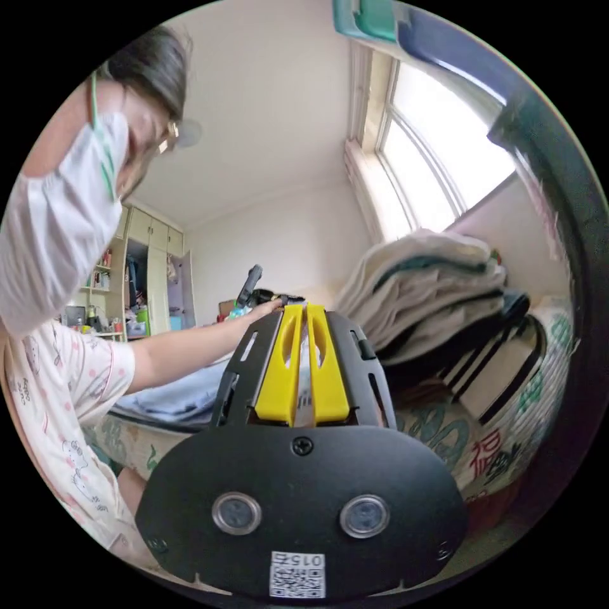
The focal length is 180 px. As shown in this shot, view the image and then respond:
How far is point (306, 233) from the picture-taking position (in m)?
3.386

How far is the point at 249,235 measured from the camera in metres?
3.540

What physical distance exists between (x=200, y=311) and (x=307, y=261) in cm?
248.1

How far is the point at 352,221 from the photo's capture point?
3265mm

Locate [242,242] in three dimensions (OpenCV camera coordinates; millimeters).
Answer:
(-1293, -1395, 3547)

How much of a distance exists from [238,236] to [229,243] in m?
0.237

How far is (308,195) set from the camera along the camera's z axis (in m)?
3.432

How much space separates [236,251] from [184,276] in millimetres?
1441

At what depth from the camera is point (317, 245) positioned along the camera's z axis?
10.961ft

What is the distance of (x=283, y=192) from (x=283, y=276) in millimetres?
1992

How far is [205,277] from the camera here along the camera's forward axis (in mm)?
3570

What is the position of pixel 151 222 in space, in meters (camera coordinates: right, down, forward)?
(-3.172, -1.789, 2.669)

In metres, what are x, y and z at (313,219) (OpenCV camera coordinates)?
(0.198, -1.792, 3.381)

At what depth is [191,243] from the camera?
371.9cm

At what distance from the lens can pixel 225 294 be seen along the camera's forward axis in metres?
3.485

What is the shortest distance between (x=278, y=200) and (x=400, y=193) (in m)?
2.539

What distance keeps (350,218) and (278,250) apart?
5.199 ft

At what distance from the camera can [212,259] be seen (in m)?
3.592
